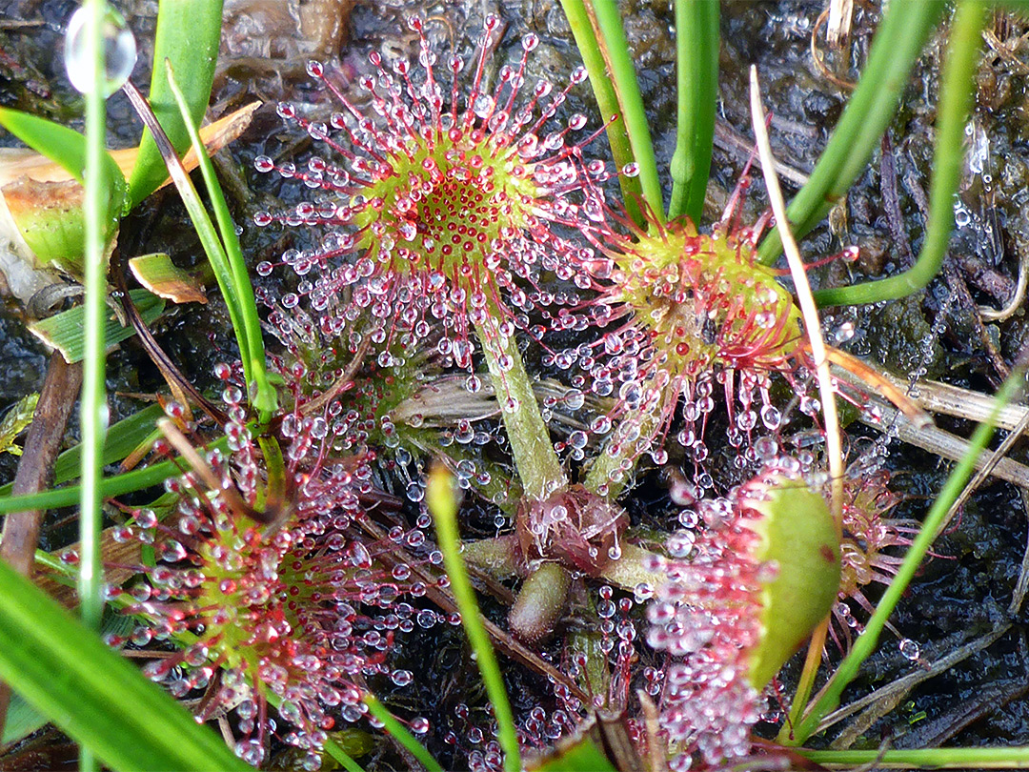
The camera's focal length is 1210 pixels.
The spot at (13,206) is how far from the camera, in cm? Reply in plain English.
The spot at (13,206) sits about 6 cm away.
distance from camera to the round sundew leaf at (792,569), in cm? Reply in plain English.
That's 5 cm.
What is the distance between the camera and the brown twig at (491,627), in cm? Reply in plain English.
It's roughly 7 cm from the lens.
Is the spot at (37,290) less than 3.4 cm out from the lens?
nope
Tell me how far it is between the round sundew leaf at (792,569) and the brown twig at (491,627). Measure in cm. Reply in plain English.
Approximately 2 cm.
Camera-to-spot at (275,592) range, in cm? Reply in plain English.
Close to 6 cm.
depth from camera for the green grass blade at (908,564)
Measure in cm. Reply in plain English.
Close to 6 cm.
